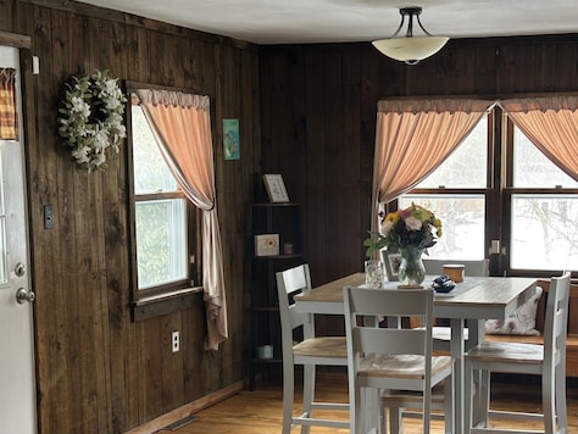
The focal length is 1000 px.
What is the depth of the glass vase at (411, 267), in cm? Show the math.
Opposite edges: (411, 247), (411, 287)
Real span ≈ 20.0 cm
Span in the image = 287 - 247 = 40 px
Depth = focal length * real span / span in the image = 1000 * 20.0 / 40 = 500.0 cm
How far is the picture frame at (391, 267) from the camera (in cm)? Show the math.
Opposite edges: (390, 251), (390, 281)
Real span ≈ 16.8 cm
Span in the image = 281 - 251 = 30 px
Depth = focal length * real span / span in the image = 1000 * 16.8 / 30 = 560.0 cm
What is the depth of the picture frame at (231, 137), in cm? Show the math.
Opposite edges: (230, 118), (232, 160)
Real span ≈ 27.9 cm
Span in the image = sqrt((232 - 230)^2 + (160 - 118)^2) = 42 px
Depth = focal length * real span / span in the image = 1000 * 27.9 / 42 = 664.3 cm
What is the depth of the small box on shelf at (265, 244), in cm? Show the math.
Opposite edges: (254, 245), (279, 245)
Real span ≈ 17.2 cm
Span in the image = 279 - 254 = 25 px
Depth = focal length * real span / span in the image = 1000 * 17.2 / 25 = 688.0 cm
